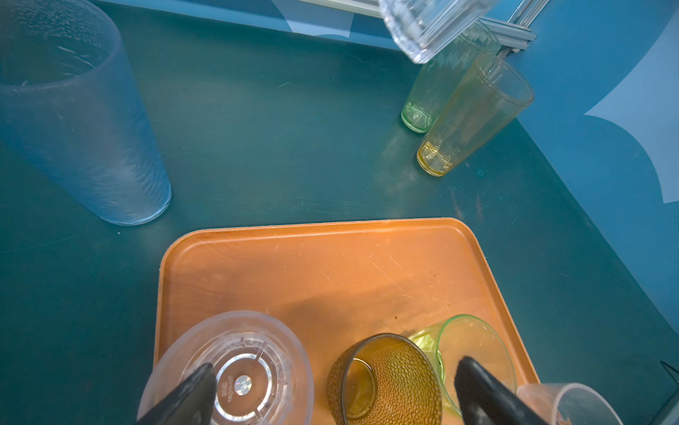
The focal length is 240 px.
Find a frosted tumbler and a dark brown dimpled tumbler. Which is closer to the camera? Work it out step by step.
Frosted tumbler: at (493, 92), depth ≈ 27.0 cm
Dark brown dimpled tumbler: at (383, 384), depth ≈ 21.3 cm
Depths: 21.3 < 27.0
Closer to the camera: dark brown dimpled tumbler
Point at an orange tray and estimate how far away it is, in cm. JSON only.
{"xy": [347, 281], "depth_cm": 26.1}
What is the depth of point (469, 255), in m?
0.334
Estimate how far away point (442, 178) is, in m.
0.389
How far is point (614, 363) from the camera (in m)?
0.337
